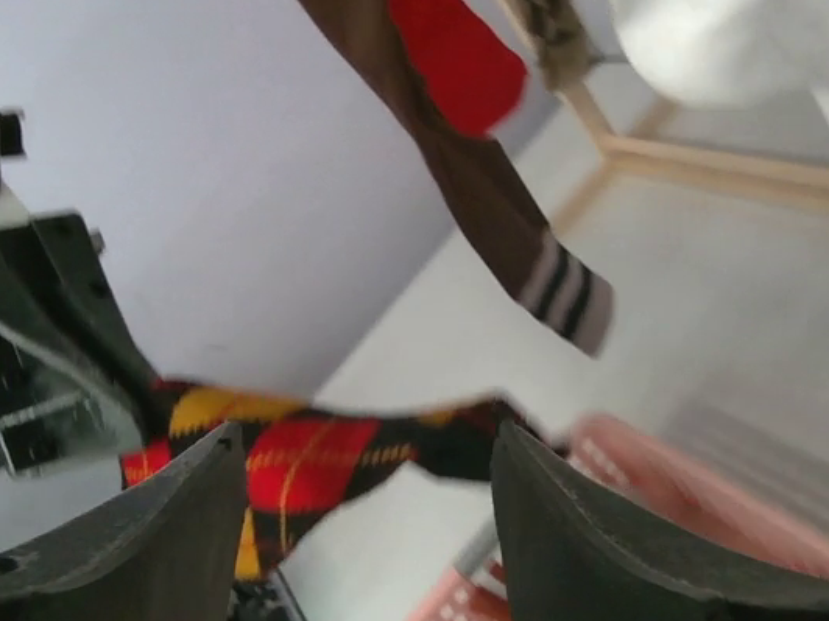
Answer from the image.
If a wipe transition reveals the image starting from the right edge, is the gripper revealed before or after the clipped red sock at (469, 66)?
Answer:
after
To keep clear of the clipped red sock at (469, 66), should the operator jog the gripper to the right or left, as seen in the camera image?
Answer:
left
